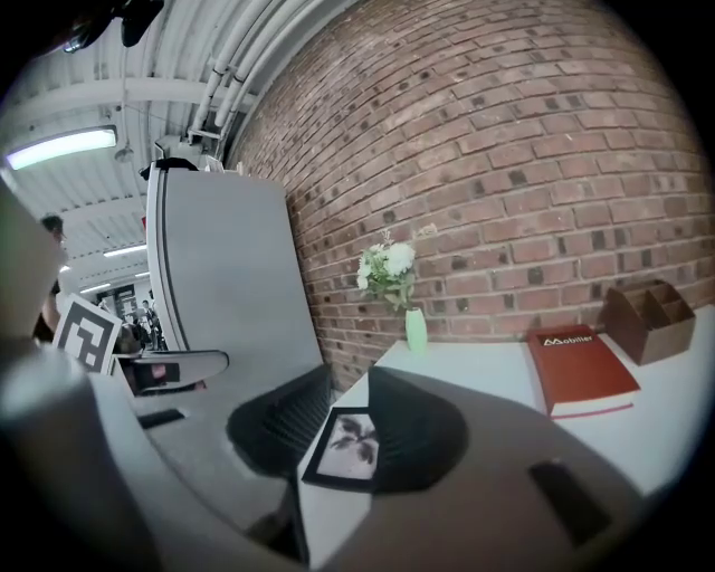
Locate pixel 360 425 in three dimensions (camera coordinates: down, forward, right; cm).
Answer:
(23.5, 23.4, 1.8)

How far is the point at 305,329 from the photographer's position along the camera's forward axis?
699 mm

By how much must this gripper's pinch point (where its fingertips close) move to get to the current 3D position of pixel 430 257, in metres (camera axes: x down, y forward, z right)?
(-0.128, 0.326, 0.228)

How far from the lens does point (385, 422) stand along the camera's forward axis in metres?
0.08

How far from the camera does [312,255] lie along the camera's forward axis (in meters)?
0.74

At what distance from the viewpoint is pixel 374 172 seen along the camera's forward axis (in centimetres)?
47.2

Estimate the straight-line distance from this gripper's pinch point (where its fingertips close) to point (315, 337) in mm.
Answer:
669

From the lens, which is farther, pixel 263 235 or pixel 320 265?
pixel 320 265

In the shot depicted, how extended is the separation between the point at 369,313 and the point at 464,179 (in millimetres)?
505

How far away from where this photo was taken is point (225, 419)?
39.0cm

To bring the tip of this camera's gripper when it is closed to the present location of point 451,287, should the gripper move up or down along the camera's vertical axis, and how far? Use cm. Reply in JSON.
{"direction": "up", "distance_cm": 4.5}

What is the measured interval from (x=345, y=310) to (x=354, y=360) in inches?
9.33

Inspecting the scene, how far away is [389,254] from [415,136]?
35.8 cm

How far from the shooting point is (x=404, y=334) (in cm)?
52.9

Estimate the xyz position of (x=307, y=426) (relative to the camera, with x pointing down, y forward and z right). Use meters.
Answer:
(0.080, 0.077, -0.024)

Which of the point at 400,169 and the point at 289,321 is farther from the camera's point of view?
the point at 289,321

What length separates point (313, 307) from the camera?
2.670ft

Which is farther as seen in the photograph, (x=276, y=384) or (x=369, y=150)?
(x=276, y=384)

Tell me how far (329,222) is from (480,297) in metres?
0.57

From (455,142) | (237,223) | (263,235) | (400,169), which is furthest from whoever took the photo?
(263,235)

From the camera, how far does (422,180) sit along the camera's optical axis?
1.290 feet

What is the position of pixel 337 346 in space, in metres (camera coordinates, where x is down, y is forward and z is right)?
(0.292, 0.762, -0.055)

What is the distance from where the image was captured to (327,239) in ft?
2.17

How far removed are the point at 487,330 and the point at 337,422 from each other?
1.377ft

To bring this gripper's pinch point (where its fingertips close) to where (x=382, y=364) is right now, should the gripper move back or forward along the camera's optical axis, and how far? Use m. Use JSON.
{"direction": "forward", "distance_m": 0.312}

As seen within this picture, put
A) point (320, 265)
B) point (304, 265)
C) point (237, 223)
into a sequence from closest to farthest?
1. point (237, 223)
2. point (320, 265)
3. point (304, 265)

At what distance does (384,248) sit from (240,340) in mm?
536
